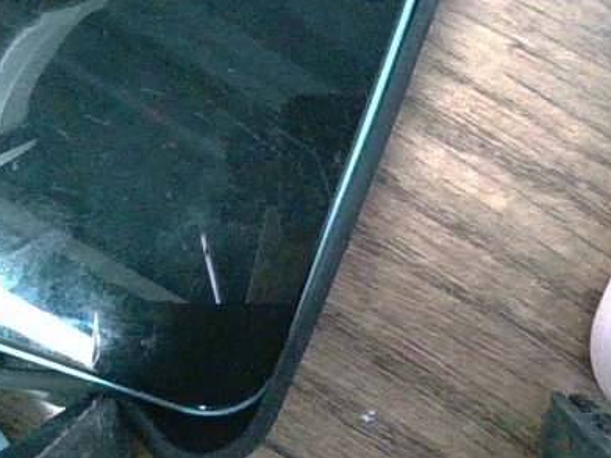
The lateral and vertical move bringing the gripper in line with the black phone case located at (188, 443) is 2.3 cm to the left and 0.0 cm down.
